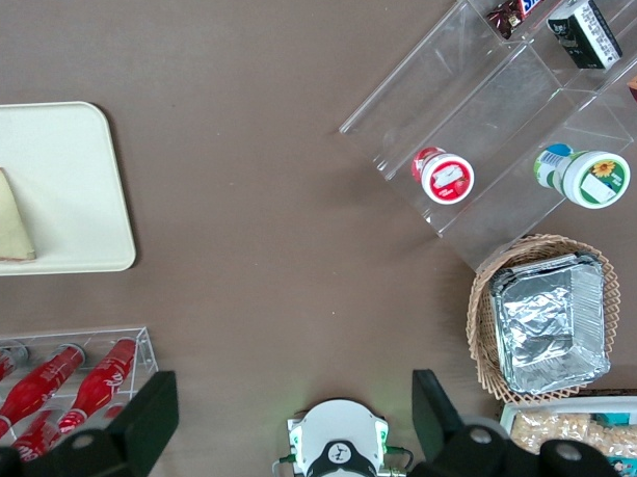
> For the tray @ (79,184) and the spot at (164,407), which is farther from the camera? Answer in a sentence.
In this photo, of the tray @ (79,184) and the spot at (164,407), the more distant one is the tray @ (79,184).
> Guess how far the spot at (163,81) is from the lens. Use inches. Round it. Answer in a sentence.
From the viewpoint of this photo, the spot at (163,81) is 22 in away.
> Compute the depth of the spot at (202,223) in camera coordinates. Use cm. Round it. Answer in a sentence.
The spot at (202,223) appears at a camera distance of 63 cm.
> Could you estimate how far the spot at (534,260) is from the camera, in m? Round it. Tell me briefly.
The depth of the spot at (534,260) is 0.61 m.
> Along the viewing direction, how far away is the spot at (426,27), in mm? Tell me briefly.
The spot at (426,27) sits 538 mm from the camera.
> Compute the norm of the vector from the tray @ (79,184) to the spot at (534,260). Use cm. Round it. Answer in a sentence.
The vector from the tray @ (79,184) to the spot at (534,260) has a length of 68 cm.
